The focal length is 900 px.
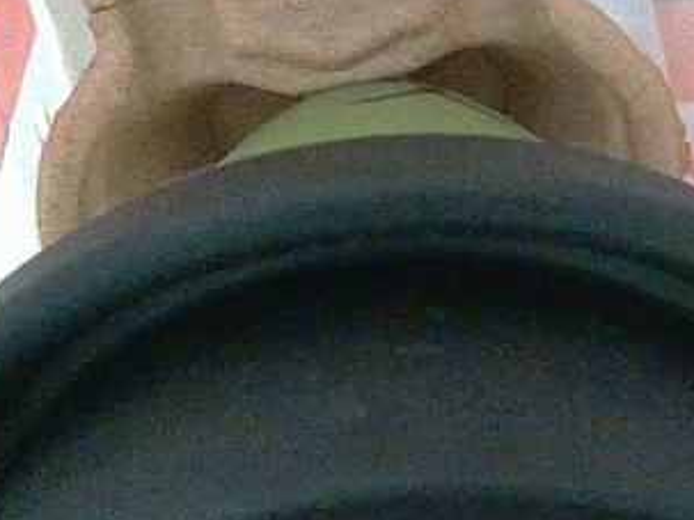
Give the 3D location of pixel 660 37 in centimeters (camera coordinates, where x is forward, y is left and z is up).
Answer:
(16.6, -5.9, 4.2)

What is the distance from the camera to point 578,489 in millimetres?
47

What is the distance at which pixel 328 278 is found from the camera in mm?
62

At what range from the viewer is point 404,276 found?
61 millimetres

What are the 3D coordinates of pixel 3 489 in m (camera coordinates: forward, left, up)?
(0.063, 0.024, -0.016)

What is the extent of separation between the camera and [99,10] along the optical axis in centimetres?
14.1

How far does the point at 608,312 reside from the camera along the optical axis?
0.060 meters

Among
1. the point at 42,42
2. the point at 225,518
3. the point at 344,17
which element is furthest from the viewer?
the point at 42,42

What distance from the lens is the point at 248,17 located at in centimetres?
14.0

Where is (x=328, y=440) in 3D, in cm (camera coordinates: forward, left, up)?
(5.1, 0.1, -1.0)

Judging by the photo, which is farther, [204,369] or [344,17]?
[344,17]

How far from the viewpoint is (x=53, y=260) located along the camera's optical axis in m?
0.062

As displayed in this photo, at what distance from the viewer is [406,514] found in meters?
0.047

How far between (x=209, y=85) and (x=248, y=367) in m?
0.100

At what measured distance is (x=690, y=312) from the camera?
0.062 m

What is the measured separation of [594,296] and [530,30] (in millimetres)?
85

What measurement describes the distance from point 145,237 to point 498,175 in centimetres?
2.3

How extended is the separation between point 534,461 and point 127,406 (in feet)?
0.088

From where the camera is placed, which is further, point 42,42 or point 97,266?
point 42,42

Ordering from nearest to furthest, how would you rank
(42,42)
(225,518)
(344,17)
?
(225,518)
(344,17)
(42,42)

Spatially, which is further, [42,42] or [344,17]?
[42,42]

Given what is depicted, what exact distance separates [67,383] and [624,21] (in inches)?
5.72

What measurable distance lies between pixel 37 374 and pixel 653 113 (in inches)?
4.27
